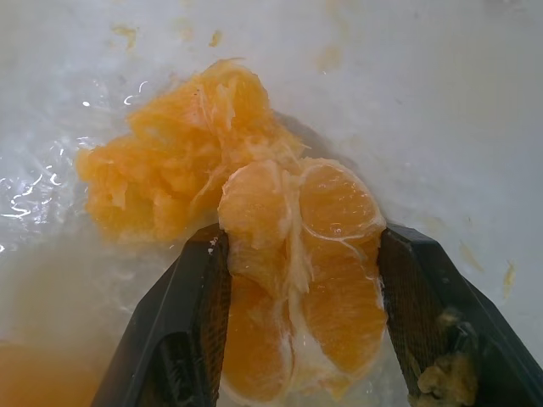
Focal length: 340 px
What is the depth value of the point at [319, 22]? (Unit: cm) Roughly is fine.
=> ~11 cm.
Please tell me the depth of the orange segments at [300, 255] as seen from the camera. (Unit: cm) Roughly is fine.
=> ~9 cm.
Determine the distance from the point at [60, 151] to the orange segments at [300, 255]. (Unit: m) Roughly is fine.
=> ~0.08 m.
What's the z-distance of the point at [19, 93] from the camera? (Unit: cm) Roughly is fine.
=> ~11 cm.
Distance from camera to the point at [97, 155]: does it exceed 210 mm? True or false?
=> False.
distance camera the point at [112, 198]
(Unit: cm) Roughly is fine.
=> ~10 cm.
